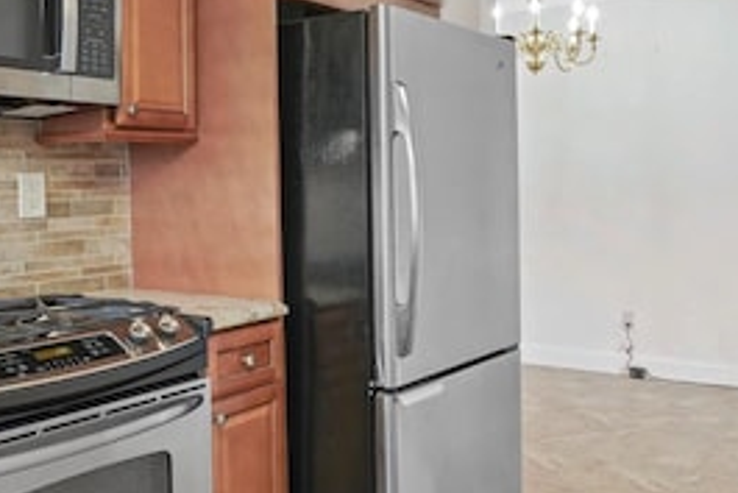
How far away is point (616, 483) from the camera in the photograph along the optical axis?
370cm

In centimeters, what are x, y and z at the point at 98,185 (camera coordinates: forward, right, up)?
(272, -81, 19)

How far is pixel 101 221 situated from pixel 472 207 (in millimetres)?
1107

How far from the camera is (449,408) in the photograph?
2.58m

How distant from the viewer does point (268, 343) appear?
2.43 meters

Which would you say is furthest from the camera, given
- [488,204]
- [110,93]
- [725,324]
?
[725,324]

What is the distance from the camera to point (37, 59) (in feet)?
6.95

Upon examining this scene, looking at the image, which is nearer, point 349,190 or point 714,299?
point 349,190

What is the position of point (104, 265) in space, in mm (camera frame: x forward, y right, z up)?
(2736, -796, -54)

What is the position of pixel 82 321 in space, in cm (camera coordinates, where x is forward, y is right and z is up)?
(203, -64, -16)

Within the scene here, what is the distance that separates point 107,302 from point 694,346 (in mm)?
3973

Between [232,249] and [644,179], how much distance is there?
3.59 meters

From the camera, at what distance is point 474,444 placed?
270cm

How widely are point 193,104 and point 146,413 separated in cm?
93

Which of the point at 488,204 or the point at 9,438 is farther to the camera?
the point at 488,204

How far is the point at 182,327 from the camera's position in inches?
83.7

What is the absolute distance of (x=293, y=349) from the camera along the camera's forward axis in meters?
2.53

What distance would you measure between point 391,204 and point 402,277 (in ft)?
0.63

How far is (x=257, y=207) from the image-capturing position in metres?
2.47

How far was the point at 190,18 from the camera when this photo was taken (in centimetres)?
252

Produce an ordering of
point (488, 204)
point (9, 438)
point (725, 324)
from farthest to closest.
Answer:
point (725, 324)
point (488, 204)
point (9, 438)

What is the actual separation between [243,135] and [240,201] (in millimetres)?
185
